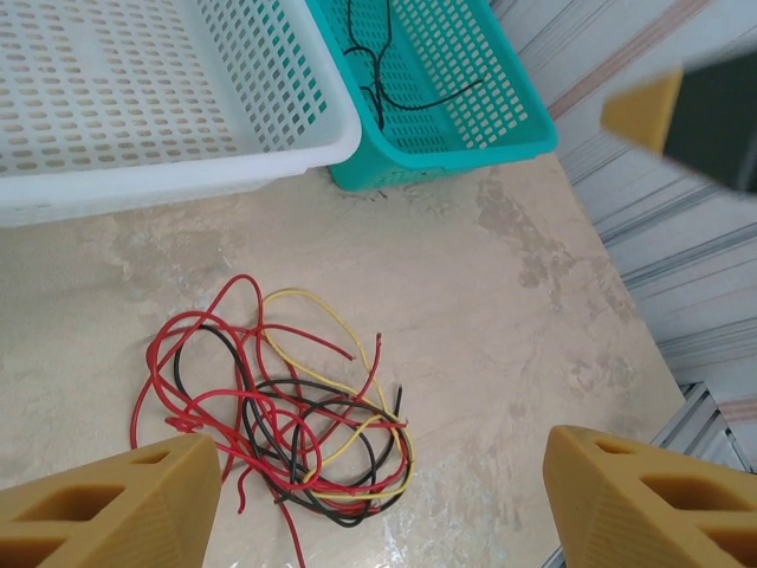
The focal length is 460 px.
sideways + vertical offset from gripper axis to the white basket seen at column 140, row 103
left by 18.6 centimeters, up by 4.0 centimeters
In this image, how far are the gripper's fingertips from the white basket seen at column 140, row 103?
approx 36.4 centimeters
